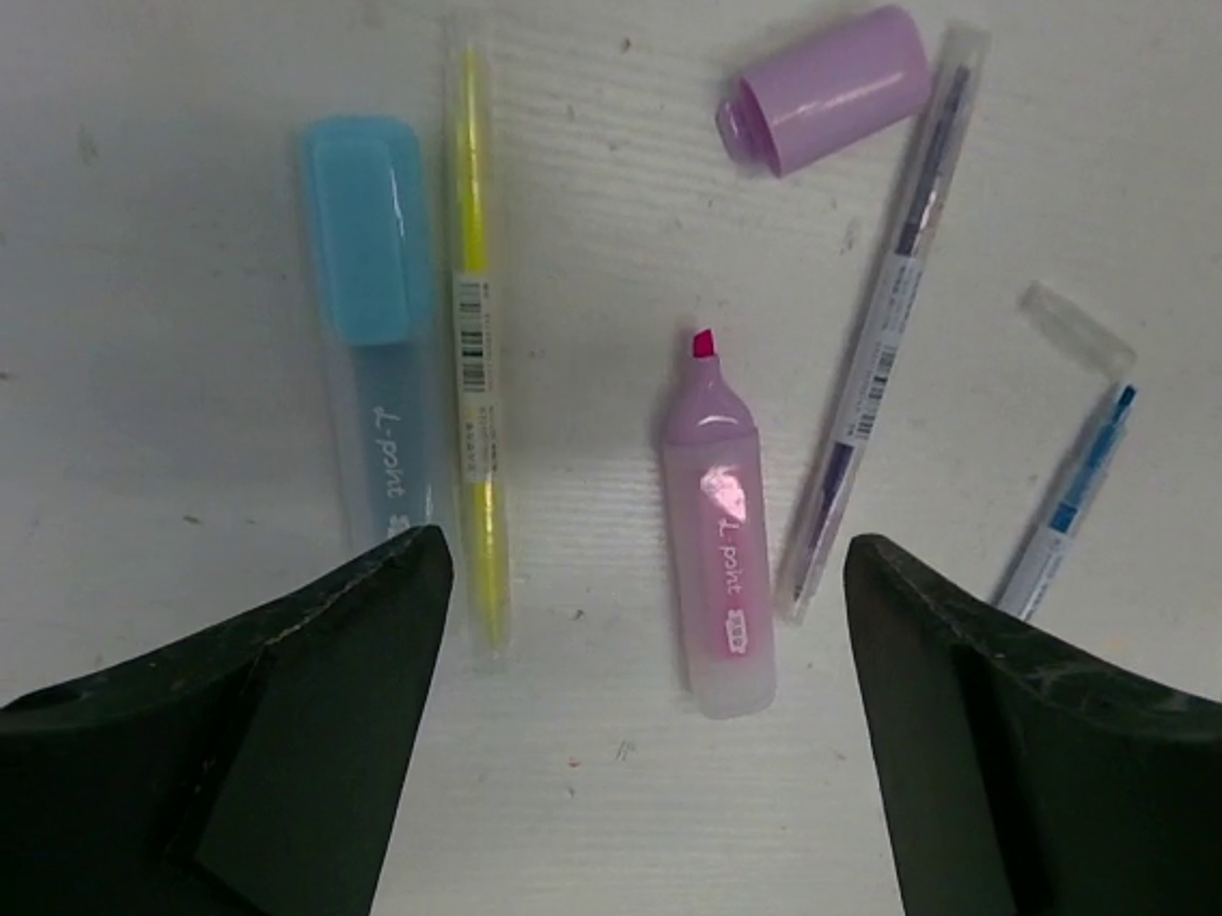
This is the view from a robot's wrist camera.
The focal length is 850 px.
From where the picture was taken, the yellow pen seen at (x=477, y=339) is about 19cm away.
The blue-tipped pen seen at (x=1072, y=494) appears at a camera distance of 24cm.
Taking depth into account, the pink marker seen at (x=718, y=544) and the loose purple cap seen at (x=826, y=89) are 11cm apart.
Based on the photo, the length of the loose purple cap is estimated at 5cm.
